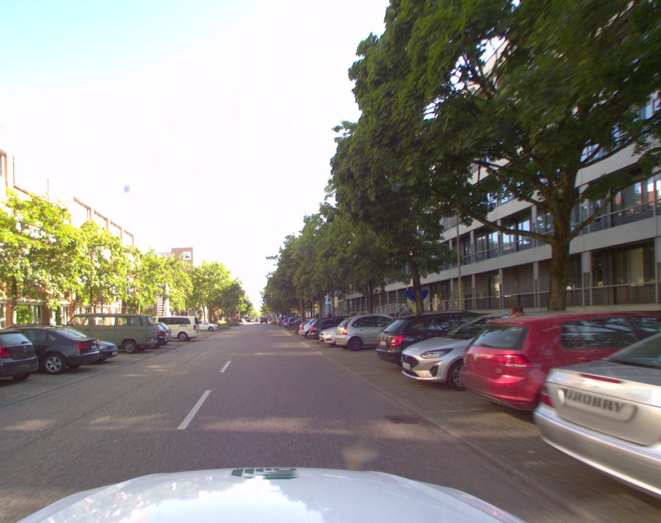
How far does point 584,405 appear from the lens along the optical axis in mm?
3370

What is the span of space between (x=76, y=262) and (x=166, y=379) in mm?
14856

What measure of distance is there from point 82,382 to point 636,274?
85.1 ft

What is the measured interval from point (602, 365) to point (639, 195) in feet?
77.8

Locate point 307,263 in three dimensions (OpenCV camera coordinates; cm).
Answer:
(-211, 21, 3308)

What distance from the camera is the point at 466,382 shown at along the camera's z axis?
252 inches

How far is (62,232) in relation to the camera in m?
18.2

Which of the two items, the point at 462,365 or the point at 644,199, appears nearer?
the point at 462,365

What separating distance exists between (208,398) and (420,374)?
4.23m

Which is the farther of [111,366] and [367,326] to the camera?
[367,326]

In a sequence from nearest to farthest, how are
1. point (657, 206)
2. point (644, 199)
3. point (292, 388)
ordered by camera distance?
1. point (292, 388)
2. point (657, 206)
3. point (644, 199)

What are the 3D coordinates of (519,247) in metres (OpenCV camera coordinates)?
(13.12, -0.76, 32.12)

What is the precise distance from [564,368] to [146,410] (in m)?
5.80

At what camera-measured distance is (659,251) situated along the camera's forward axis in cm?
2066

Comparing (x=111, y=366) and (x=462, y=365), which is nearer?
(x=462, y=365)

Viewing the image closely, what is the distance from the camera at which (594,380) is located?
11.0ft

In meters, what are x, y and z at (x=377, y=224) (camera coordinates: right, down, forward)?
(1.66, -1.37, 16.63)

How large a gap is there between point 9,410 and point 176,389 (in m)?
3.15

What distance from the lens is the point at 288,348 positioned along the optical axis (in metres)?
19.3

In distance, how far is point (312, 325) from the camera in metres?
22.4

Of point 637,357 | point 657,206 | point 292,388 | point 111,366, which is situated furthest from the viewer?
point 657,206

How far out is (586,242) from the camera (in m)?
24.5

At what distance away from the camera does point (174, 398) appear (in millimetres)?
7061
